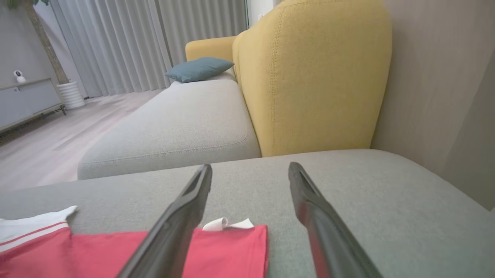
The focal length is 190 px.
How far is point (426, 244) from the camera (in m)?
0.20
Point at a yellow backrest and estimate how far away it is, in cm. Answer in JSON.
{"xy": [311, 54], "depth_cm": 39.6}
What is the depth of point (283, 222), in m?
0.24
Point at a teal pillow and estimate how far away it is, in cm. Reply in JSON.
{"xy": [202, 68], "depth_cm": 152.3}
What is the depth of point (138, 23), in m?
2.95
